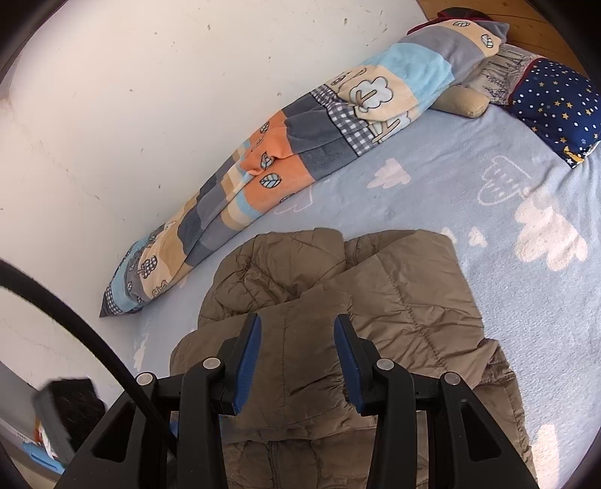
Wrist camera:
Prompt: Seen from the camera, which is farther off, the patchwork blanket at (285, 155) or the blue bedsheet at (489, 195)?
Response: the patchwork blanket

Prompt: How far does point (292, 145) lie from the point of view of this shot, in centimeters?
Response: 50.4 centimeters

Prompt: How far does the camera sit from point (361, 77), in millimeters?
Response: 408 millimeters

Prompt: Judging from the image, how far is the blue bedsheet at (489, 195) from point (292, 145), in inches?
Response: 17.0 inches

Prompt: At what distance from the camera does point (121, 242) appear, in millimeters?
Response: 1016 millimeters

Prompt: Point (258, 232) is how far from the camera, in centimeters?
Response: 58.5 centimeters

